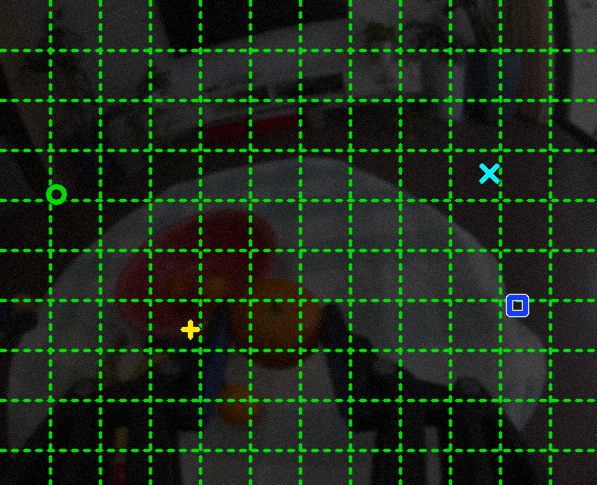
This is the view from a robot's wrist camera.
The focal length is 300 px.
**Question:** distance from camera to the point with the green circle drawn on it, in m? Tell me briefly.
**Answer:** About 2.37 m from the camera.

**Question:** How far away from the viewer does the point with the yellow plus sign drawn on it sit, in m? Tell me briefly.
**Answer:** Depth: 0.23 m.

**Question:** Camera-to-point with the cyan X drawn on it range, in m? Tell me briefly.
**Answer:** About 1.26 m from the camera.

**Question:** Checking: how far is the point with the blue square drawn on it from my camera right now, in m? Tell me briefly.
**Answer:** Close to 0.75 m.

